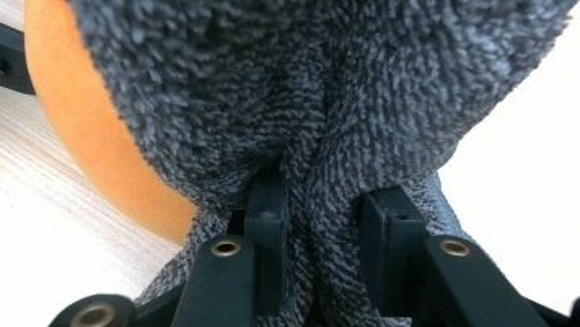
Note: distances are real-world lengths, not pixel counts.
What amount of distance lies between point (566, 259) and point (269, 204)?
0.211 meters

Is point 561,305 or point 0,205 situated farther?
point 561,305

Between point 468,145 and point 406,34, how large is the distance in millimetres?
177

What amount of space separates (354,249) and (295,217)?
0.016 m

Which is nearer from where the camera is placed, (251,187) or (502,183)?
(251,187)

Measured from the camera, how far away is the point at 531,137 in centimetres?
22.8

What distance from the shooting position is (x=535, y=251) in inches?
7.85

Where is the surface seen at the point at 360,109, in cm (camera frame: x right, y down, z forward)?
(1.5, -1.1, 7.4)

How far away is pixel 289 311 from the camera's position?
0.085 meters

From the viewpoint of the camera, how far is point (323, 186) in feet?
0.270

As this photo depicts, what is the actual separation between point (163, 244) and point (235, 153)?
115 millimetres

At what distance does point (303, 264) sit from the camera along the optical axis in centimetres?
8.7

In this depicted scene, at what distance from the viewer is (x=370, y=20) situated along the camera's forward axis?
6.8cm

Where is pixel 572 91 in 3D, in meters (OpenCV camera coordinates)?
(0.198, -0.050, 0.248)

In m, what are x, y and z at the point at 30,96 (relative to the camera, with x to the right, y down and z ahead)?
(-0.140, -0.036, 0.189)

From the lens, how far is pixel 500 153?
220mm

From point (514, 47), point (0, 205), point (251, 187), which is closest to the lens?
point (514, 47)

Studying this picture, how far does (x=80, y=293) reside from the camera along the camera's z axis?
159 mm

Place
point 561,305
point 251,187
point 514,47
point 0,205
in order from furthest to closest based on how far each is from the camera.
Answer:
point 561,305, point 0,205, point 251,187, point 514,47

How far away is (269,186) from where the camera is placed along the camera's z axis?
0.266 feet

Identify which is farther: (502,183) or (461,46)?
(502,183)

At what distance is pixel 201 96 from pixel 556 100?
0.885ft
